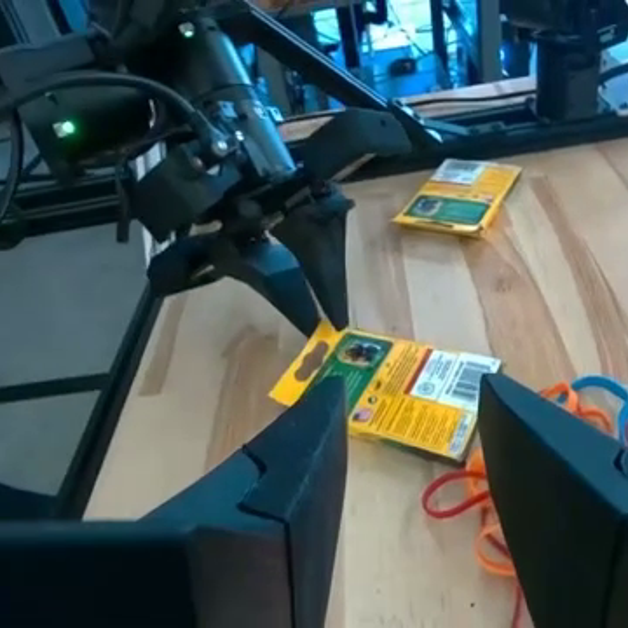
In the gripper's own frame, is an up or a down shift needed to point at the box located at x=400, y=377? down
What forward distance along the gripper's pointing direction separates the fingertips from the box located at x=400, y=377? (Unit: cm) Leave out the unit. 19.1
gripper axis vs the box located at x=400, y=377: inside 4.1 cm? No
